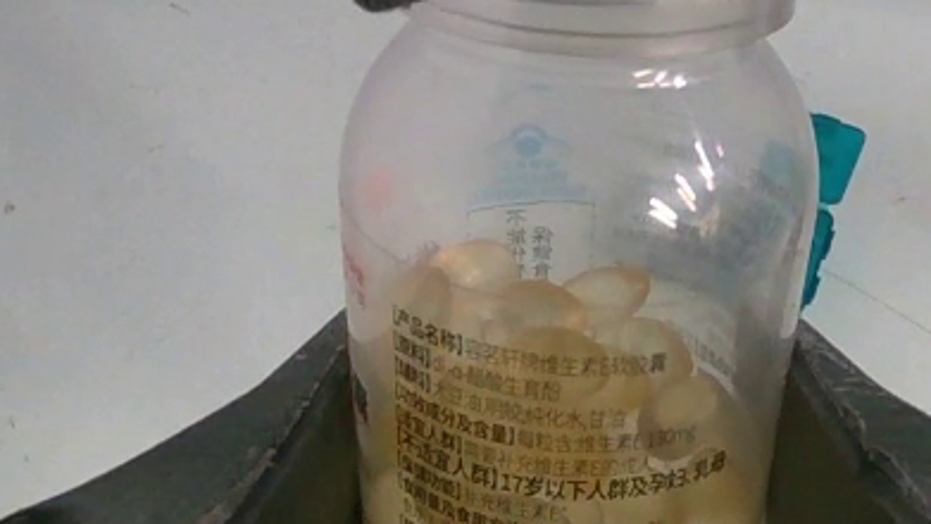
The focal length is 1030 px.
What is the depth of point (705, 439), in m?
0.10
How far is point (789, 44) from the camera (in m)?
0.41
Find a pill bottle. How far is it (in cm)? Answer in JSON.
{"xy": [579, 136], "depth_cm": 9.3}
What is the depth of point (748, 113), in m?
0.10
